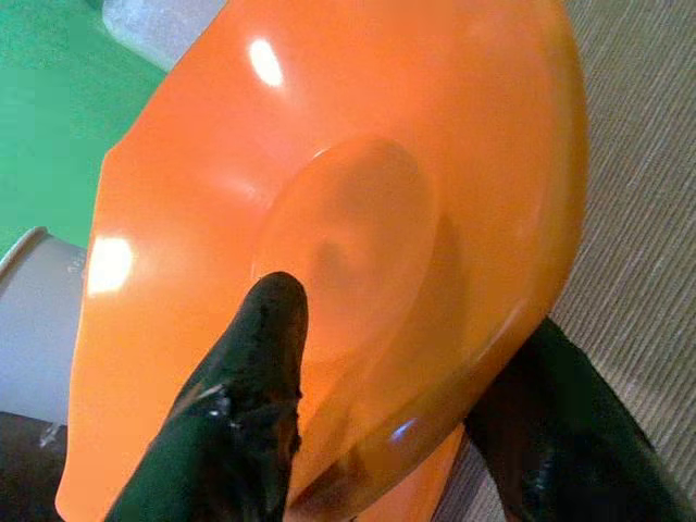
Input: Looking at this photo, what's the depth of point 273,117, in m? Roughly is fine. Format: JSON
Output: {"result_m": 0.18}
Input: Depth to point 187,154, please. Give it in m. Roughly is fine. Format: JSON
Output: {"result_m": 0.20}
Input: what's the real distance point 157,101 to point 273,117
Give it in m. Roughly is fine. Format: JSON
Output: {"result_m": 0.06}
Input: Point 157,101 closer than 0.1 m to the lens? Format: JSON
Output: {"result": false}
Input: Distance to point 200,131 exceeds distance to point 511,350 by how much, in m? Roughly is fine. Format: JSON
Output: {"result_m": 0.13}
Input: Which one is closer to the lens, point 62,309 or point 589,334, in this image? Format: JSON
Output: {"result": "point 589,334"}
